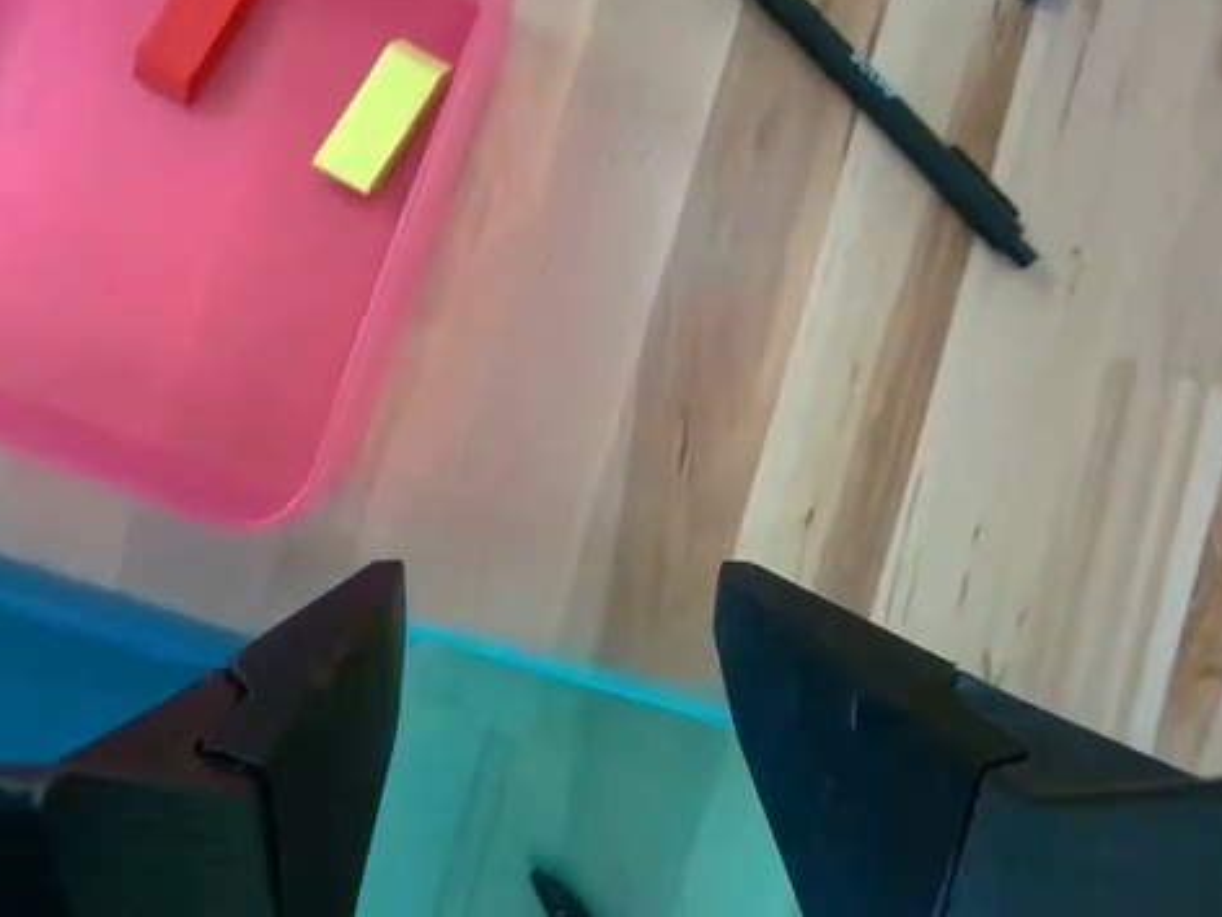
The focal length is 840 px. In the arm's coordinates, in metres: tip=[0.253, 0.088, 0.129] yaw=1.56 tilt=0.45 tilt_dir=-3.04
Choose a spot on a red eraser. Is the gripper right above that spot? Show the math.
Red eraser: pixel (187, 47)
Going straight down, the gripper lands at: (560, 569)
Offset right in the image ≈ -0.116 m
Offset up in the image ≈ 0.162 m
Image right, in the arm's axes = (cos(yaw), sin(yaw)) = (cos(1.56), sin(1.56)) = (0.011, 1.000)
Image up, in the arm's axes = (-sin(yaw), cos(yaw)) = (-1.000, 0.011)
Move = offset right × image right + offset up × image up = -0.116 × (0.011, 1.000) + 0.162 × (-1.000, 0.011) = (-0.163, -0.114) m
New position = tip + move = (0.253, 0.088) + (-0.163, -0.114) = (0.090, -0.026) m
Distance to move = √((-0.163)² + (-0.114)²) = 0.199 m
Lined up (within 0.02 m)? 0.199 ≥ 0.02, so no
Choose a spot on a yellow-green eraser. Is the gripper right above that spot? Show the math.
Yellow-green eraser: pixel (394, 99)
Going straight down, the gripper lands at: (560, 569)
Offset right in the image ≈ -0.051 m
Offset up in the image ≈ 0.143 m
Image right, in the arm's axes = (cos(yaw), sin(yaw)) = (cos(1.56), sin(1.56)) = (0.011, 1.000)
Image up, in the arm's axes = (-sin(yaw), cos(yaw)) = (-1.000, 0.011)
Move = offset right × image right + offset up × image up = -0.051 × (0.011, 1.000) + 0.143 × (-1.000, 0.011) = (-0.144, -0.049) m
New position = tip + move = (0.253, 0.088) + (-0.144, -0.049) = (0.109, 0.039) m
Distance to move = √((-0.144)² + (-0.049)²) = 0.152 m
Lined up (within 0.02 m)? 0.152 ≥ 0.02, so no
